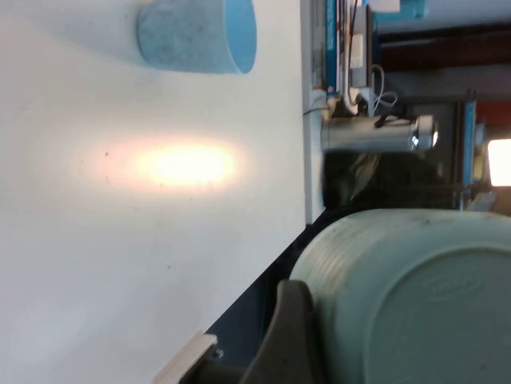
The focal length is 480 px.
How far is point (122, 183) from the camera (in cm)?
40.2
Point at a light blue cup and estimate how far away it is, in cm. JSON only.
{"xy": [204, 36], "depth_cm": 38.8}
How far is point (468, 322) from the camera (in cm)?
9.0
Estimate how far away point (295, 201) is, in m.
0.957
